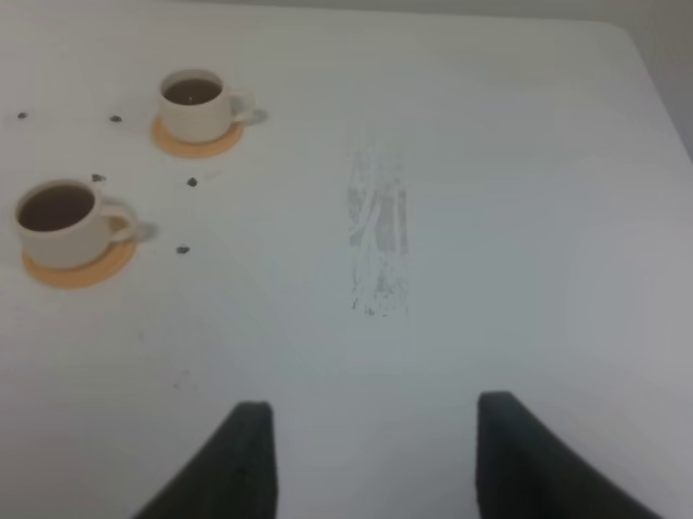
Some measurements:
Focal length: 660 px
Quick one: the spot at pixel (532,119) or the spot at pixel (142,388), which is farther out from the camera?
I think the spot at pixel (532,119).
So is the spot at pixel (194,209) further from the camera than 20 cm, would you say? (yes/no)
Yes.
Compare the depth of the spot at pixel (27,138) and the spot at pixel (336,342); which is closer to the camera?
The spot at pixel (336,342), it seems.
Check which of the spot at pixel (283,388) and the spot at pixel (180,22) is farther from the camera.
Probably the spot at pixel (180,22).
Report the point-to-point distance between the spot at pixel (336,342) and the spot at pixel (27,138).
About 31.5 cm apart.
